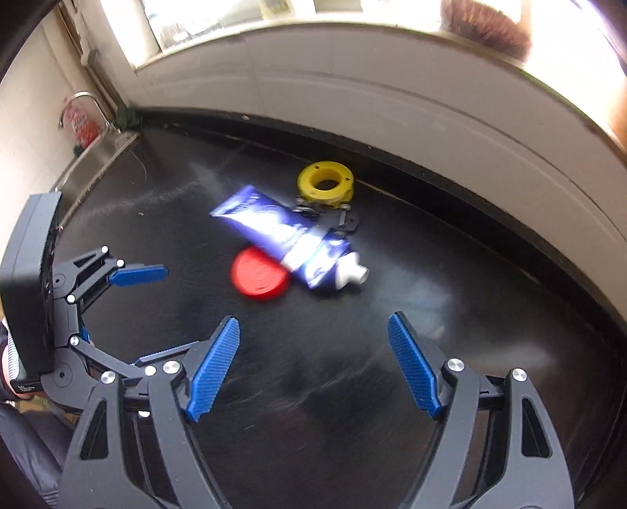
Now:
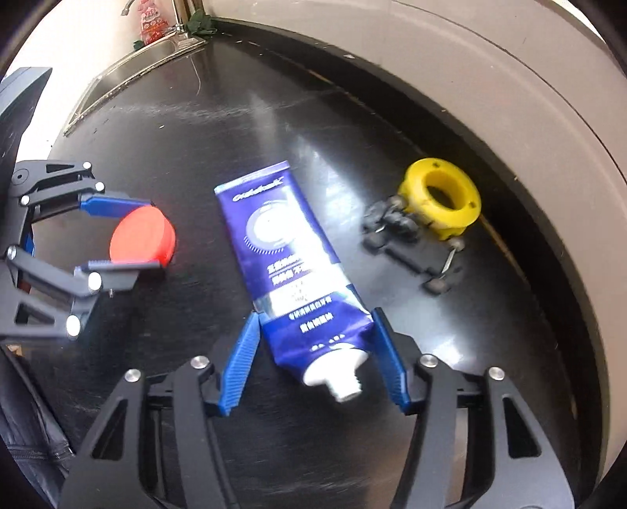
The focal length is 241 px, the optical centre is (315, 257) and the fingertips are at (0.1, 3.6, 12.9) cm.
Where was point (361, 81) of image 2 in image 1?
[259, 132]
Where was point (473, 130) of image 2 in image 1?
[333, 132]
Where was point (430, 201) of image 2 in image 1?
[317, 190]
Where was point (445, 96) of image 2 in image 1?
[309, 120]
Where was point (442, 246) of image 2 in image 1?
[337, 211]
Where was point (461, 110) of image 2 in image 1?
[322, 124]
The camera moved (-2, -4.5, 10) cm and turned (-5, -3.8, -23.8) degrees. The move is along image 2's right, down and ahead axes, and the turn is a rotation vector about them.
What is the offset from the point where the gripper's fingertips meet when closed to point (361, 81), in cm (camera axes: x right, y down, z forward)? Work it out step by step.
In image 1: (259, 132)
Lens distortion: too large to triangulate
Depth by eye ≈ 18.2 cm
Right of the camera ≈ 4.4 cm
Down from the camera ≈ -16.8 cm
Offset = (right, down, depth) - fingertips = (4.4, -16.8, 18.2) - (0.1, 3.6, 12.9) = (4.3, -20.4, 5.3) cm
Would closing now pinch that exact spot? no
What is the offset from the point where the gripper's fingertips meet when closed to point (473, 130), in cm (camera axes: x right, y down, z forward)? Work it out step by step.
In image 1: (333, 132)
Lens distortion: too large to triangulate
Depth by eye ≈ 13.3 cm
Right of the camera ≈ 11.9 cm
Down from the camera ≈ -9.6 cm
Offset = (right, down, depth) - fingertips = (11.9, -9.6, 13.3) - (0.1, 3.6, 12.9) = (11.8, -13.2, 0.4) cm
Would closing now pinch that exact spot? no
